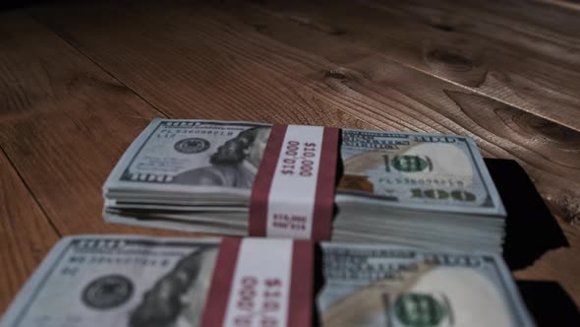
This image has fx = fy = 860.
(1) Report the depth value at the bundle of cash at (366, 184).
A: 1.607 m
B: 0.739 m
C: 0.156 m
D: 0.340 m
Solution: D
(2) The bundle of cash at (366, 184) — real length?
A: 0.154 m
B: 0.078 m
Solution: A
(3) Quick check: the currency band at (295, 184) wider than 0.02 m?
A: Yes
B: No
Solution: A
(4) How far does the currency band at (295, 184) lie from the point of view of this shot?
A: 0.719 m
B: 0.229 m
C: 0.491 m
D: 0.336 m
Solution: D
